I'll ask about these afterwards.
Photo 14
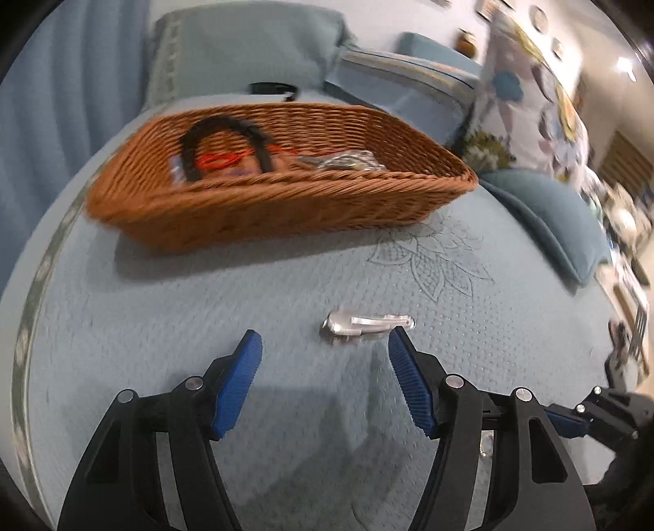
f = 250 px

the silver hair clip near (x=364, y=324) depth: 5.3 in
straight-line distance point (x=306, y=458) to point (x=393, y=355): 2.5 in
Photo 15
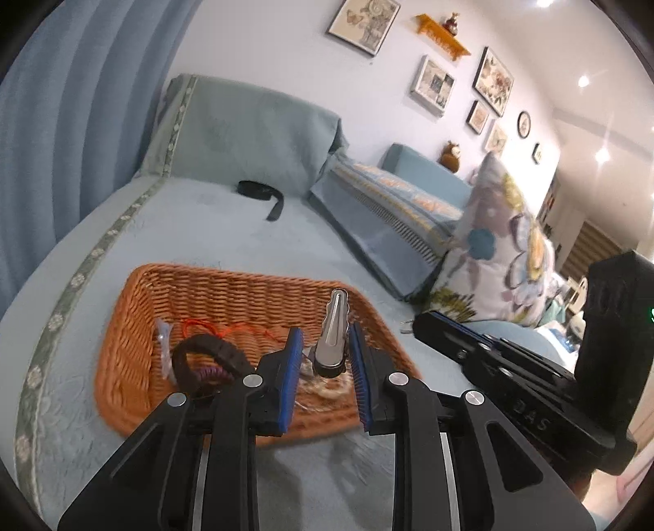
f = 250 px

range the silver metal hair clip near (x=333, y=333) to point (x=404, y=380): 2.3 in
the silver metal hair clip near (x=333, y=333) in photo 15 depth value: 5.1 in
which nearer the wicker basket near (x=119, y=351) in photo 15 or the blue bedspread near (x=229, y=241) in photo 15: The wicker basket
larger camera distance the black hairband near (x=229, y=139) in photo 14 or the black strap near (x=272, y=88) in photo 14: The black strap
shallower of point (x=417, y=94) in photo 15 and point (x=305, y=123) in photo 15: Point (x=305, y=123) in photo 15
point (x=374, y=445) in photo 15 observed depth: 8.3 in
